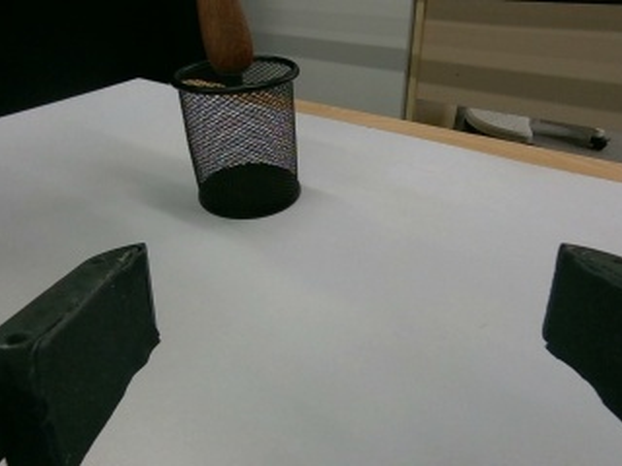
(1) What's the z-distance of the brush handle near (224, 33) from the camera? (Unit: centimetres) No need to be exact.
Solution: 29 centimeters.
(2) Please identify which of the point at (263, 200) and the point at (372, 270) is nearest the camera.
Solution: The point at (372, 270).
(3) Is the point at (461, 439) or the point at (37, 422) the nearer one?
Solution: The point at (37, 422).
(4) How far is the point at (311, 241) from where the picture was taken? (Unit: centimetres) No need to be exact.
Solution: 29 centimeters.
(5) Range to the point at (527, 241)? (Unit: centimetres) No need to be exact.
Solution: 29 centimeters.
